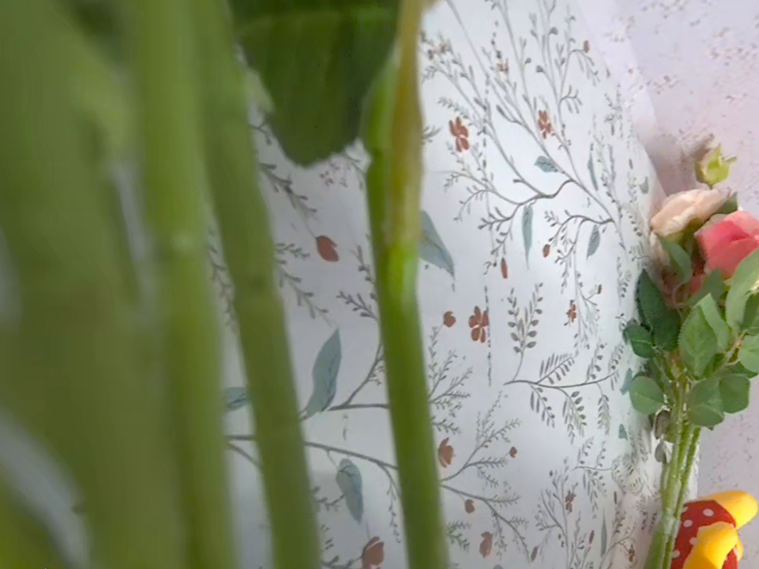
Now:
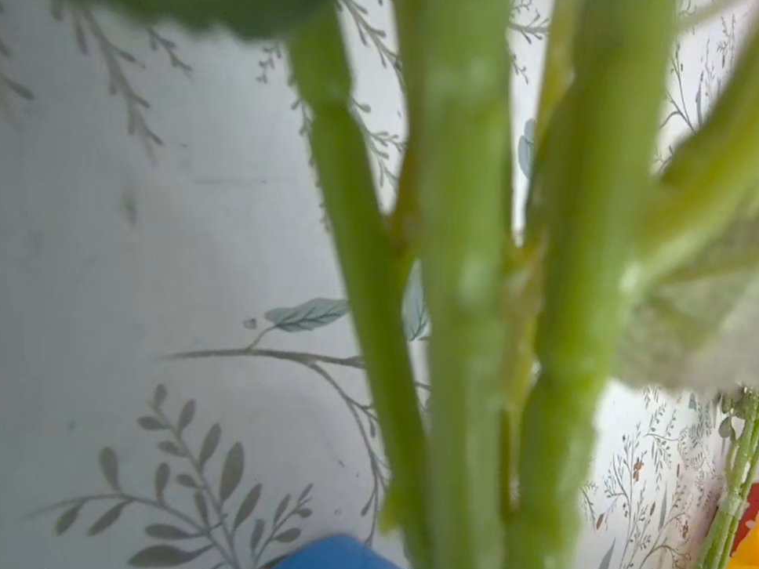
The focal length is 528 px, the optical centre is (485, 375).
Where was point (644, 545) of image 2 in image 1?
out of view
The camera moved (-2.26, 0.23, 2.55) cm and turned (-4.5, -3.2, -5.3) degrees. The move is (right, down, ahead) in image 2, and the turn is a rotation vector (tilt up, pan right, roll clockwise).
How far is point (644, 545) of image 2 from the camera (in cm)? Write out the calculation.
In image 1: out of view, so can't triangulate
Depth ≈ 33.8 cm
